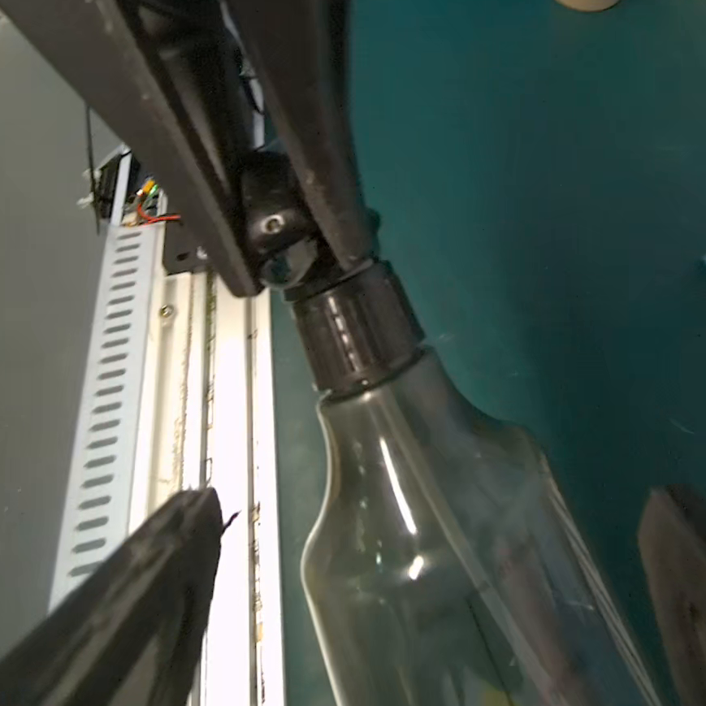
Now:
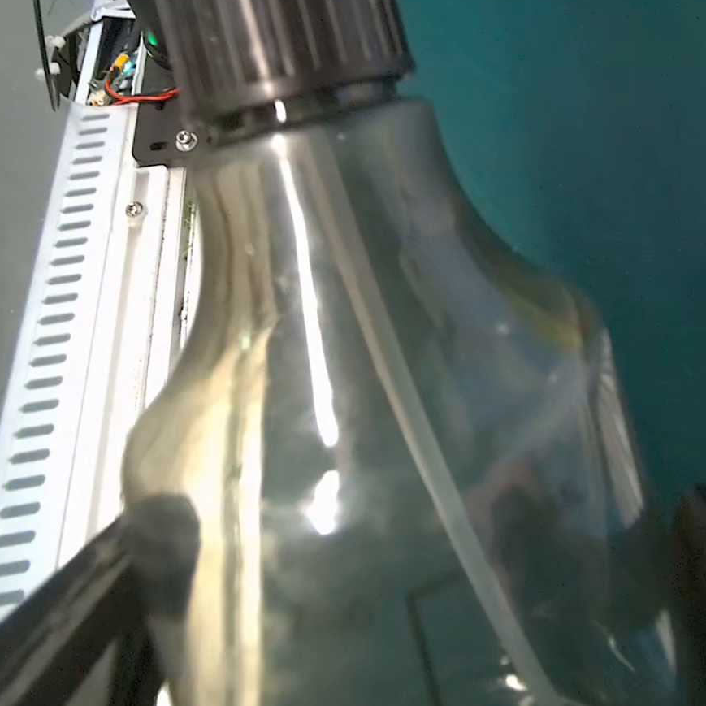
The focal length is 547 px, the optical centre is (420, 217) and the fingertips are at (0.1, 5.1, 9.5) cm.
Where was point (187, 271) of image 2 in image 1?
[210, 360]
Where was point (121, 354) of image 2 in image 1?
[162, 432]
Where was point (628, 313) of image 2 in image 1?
[573, 363]
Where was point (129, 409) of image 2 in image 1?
[171, 476]
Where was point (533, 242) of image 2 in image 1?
[495, 313]
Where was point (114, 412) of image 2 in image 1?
[158, 479]
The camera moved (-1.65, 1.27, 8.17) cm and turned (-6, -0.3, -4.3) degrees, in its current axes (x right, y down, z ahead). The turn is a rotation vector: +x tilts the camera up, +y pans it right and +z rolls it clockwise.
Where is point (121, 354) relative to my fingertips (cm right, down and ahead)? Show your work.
In image 1: (162, 432)
Lens distortion: small
Corrected for the turn = (162, 432) rotated by (6, 0.3, 4.3) degrees = (161, 349)
Shift in x = 161 - 121 = 40 px
Pixels from centre = 161 - 420 = -259 px
Depth = (focal length * move right - pixels from centre * move ahead) / shift = (547 * (-1.65) - (-259) * 8.17) / 40 = (-902.55 - (-2116.03)) / 40 = 1213.48 / 40 = 30.3 cm
Right of the camera: about -16.6 cm
Down from the camera: about 7.2 cm
Offset = (right, down, depth) - fingertips = (-16.6, 7.2, 30.3) - (0.1, 5.1, 9.5) = (-16.7, 2.1, 20.8) cm
Between the fingers? no
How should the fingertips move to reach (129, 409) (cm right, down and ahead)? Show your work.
In image 1: (171, 476)
Lens distortion: small
Corrected for the turn = (171, 476) rotated by (6, 0.3, 4.3) degrees = (169, 390)
Shift in x = 169 - 129 = 40 px
Pixels from centre = 169 - 420 = -251 px
Depth = (focal length * move right - pixels from centre * move ahead) / shift = (547 * (-1.65) - (-251) * 8.17) / 40 = (-902.55 - (-2050.67)) / 40 = 1148.12 / 40 = 28.7 cm
Right of the camera: about -15.3 cm
Down from the camera: about 9.5 cm
Offset = (right, down, depth) - fingertips = (-15.3, 9.5, 28.7) - (0.1, 5.1, 9.5) = (-15.4, 4.4, 19.2) cm
Between the fingers? no
